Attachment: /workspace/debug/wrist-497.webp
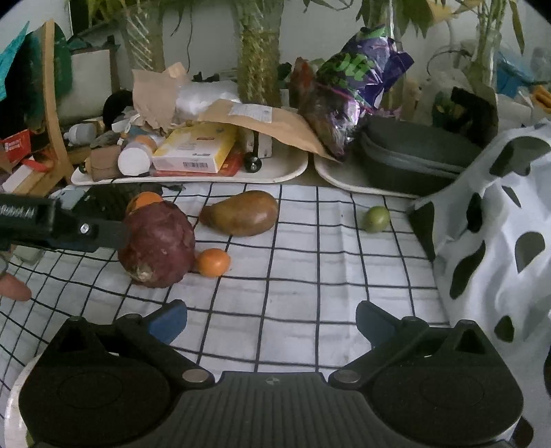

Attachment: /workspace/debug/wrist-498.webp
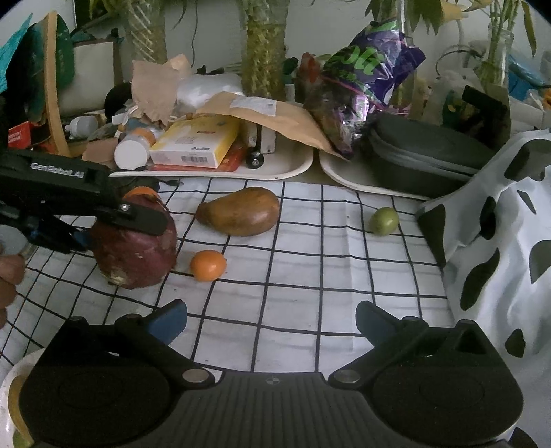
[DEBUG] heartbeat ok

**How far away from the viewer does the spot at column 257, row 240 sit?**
roughly 255 millimetres

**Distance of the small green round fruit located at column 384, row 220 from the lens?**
roughly 245 millimetres

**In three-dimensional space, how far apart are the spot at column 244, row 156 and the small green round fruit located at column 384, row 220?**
roughly 210 millimetres

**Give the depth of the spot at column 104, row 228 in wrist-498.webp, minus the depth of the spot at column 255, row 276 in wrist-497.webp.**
-82 millimetres

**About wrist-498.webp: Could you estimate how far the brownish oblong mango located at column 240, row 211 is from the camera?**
roughly 240 millimetres

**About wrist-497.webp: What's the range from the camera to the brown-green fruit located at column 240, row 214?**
roughly 259 millimetres

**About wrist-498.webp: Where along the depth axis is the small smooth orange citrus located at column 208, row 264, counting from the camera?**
roughly 212 millimetres

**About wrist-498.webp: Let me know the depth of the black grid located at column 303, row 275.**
roughly 227 millimetres

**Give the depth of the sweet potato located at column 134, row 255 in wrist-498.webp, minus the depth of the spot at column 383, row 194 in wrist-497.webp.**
-138 millimetres

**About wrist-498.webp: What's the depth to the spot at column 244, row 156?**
roughly 349 millimetres

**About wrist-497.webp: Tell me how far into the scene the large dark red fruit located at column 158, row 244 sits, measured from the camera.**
roughly 193 millimetres

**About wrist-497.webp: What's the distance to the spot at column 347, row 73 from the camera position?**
roughly 289 millimetres

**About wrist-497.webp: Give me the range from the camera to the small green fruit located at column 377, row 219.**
roughly 265 millimetres

